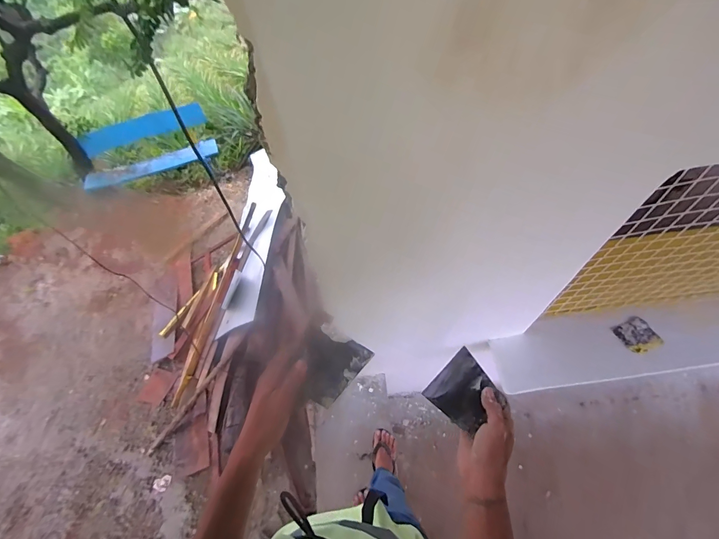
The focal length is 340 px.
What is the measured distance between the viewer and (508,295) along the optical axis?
3.966 feet

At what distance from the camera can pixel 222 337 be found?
8.653 feet

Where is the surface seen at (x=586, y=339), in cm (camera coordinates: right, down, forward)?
(86.8, 26.8, 129.4)

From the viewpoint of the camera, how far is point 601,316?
1.294m

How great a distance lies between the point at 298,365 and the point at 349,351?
0.070 meters

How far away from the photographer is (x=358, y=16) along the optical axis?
50.7 centimetres

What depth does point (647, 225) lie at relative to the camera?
0.841m

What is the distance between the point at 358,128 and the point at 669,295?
4.248 feet

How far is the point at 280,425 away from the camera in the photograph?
42.3cm

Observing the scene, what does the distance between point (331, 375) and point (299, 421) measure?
2018 millimetres

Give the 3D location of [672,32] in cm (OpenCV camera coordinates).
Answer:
(82.8, -62.9, 89.5)

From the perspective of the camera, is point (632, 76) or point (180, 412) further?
point (180, 412)

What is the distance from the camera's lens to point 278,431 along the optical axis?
42.1 cm

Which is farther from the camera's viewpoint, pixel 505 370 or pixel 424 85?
pixel 505 370

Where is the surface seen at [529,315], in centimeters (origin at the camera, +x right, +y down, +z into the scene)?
(58.7, 15.9, 117.1)

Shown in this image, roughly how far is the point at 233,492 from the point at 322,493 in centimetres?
106.8

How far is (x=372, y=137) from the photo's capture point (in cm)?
114.2

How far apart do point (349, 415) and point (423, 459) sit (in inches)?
26.42

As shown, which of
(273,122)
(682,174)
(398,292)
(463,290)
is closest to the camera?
(273,122)

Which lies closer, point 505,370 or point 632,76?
point 632,76

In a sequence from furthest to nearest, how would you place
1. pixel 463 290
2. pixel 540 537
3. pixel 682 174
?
pixel 540 537, pixel 463 290, pixel 682 174

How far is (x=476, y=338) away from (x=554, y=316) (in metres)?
0.308

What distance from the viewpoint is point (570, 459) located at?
1.710 meters
